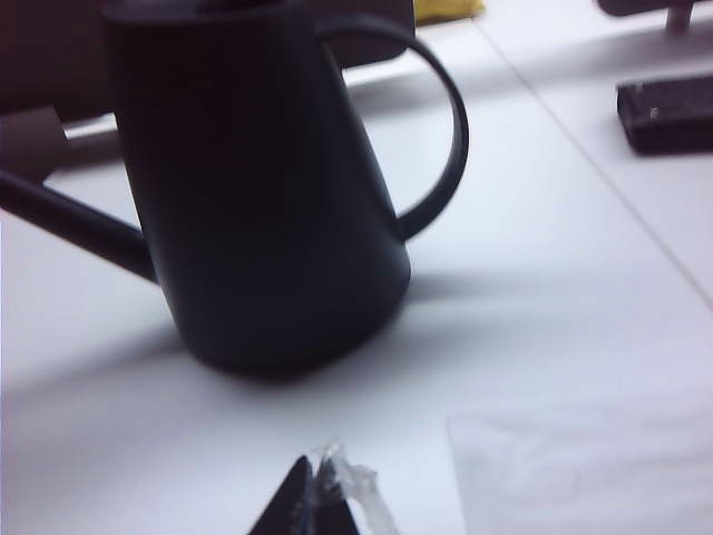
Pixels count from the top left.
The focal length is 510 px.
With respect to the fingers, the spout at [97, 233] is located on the left.
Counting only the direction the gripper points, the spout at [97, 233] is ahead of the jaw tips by eighteen centimetres.
